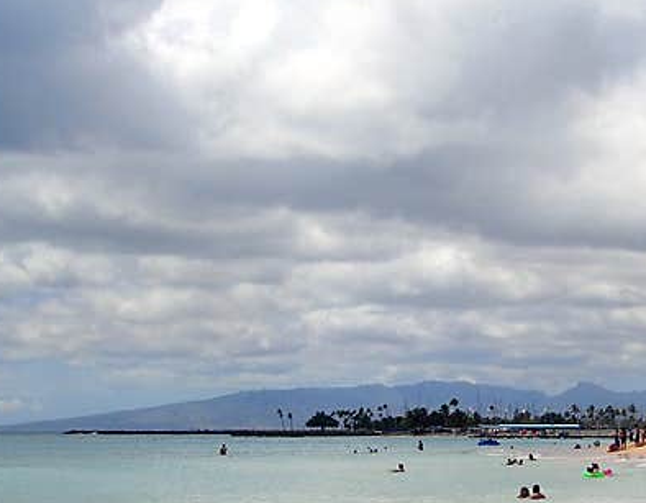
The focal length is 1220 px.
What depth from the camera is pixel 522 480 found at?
66.9 m

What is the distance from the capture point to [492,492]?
54.2m

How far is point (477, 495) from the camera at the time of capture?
51.6 meters

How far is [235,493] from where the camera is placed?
5575 centimetres

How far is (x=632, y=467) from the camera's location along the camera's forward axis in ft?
252
